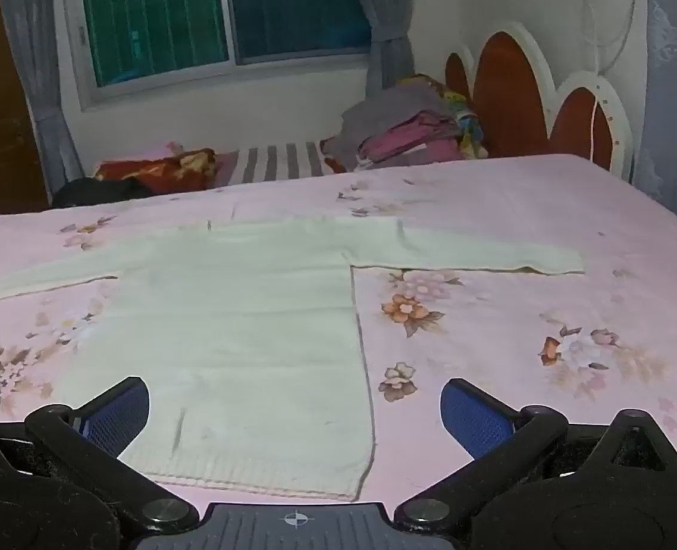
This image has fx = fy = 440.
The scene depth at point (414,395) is 43 centimetres.
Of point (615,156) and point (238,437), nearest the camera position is point (238,437).
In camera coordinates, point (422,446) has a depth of 37 centimetres.
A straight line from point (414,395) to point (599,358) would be 23 centimetres long.
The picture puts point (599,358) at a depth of 44 centimetres.
